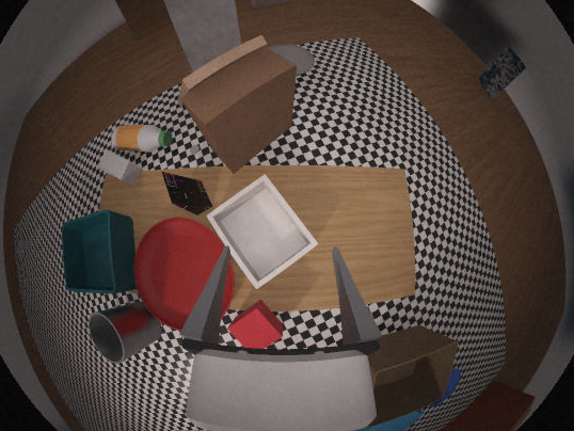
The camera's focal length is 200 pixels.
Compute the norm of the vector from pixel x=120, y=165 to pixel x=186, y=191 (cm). 17
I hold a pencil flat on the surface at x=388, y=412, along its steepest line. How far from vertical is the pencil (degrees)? 0
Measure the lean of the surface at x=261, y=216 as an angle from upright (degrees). 90
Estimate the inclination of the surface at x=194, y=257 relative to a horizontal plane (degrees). 0
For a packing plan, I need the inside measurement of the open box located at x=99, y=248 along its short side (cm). 13
